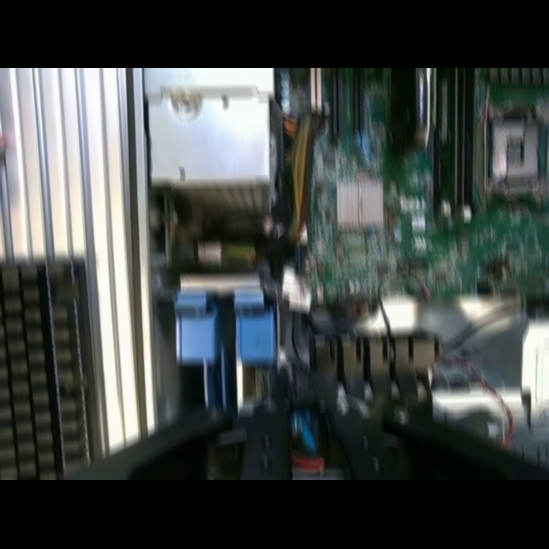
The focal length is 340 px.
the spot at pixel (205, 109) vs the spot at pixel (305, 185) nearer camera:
spot at pixel (205, 109)
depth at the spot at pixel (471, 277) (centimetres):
33.5
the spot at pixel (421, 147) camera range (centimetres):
26.6
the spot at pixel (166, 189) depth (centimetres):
19.3
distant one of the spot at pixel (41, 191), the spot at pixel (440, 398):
spot at pixel (41, 191)
